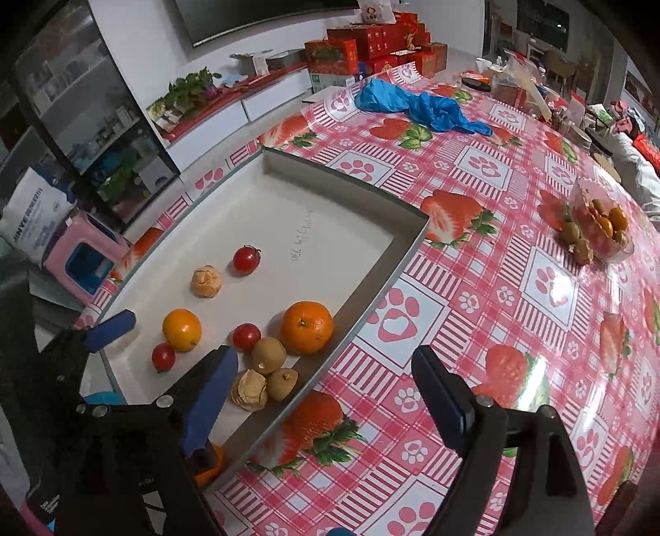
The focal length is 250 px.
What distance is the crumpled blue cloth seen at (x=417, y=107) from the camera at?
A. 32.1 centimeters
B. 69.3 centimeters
A.

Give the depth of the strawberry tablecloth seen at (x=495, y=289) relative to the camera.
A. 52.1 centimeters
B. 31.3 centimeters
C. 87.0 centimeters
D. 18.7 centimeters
D.

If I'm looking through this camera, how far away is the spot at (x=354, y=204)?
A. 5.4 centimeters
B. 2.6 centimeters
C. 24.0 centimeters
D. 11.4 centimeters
C.

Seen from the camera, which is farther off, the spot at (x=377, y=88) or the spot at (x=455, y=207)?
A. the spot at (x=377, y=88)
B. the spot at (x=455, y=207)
A.

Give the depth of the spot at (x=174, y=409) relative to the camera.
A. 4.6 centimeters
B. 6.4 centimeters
B.

